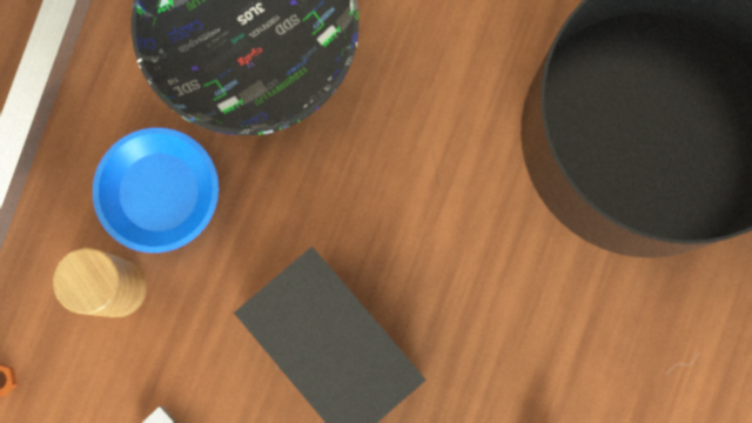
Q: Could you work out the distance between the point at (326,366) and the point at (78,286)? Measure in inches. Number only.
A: 4.2
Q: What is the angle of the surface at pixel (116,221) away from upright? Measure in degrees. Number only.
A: 49
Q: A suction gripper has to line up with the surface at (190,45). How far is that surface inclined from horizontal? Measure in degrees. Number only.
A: 28
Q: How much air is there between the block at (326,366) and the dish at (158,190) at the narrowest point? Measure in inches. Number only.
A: 1.6
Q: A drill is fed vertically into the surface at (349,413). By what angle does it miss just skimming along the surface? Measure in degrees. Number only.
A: 90
